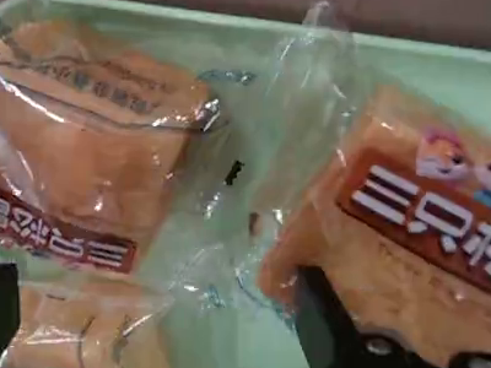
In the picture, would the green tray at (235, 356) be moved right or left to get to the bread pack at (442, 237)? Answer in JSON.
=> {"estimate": "right"}
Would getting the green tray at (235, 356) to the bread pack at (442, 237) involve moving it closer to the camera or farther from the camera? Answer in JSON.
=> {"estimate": "closer"}
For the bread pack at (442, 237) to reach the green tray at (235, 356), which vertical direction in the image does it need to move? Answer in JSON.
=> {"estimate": "down"}
